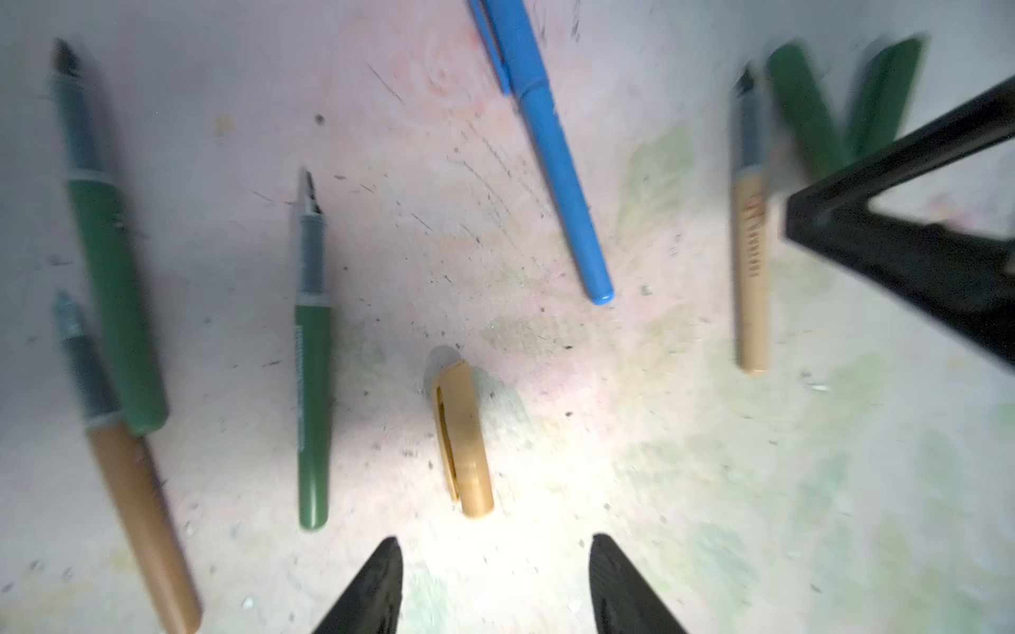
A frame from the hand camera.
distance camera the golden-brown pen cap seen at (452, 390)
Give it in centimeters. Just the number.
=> 13.3
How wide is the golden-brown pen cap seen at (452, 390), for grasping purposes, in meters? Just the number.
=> 0.018
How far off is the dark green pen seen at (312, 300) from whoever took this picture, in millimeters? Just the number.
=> 124
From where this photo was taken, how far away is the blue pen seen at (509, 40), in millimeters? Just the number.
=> 123
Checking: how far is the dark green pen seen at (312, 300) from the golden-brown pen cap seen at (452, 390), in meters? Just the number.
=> 0.058
